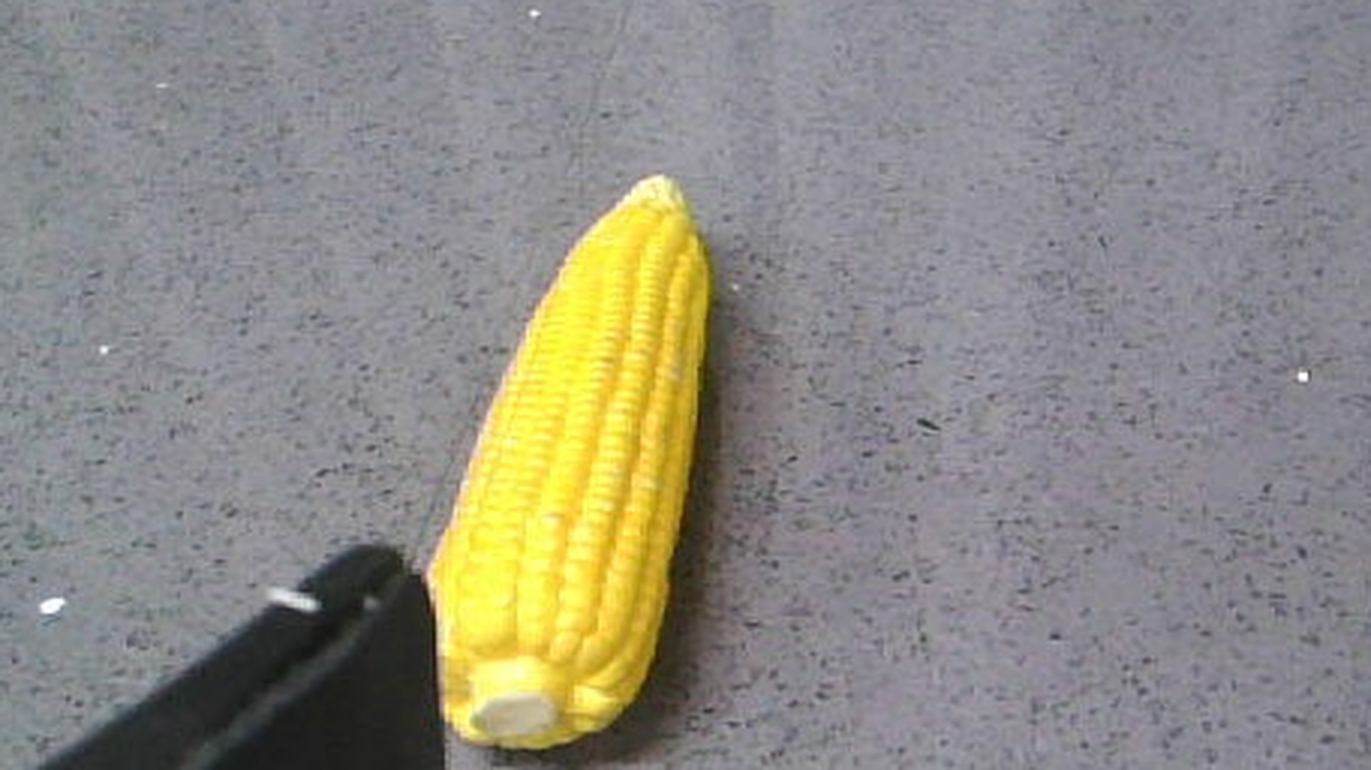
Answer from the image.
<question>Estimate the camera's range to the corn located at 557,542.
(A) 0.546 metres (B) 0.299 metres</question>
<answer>B</answer>
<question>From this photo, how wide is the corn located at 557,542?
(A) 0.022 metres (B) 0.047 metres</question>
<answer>B</answer>
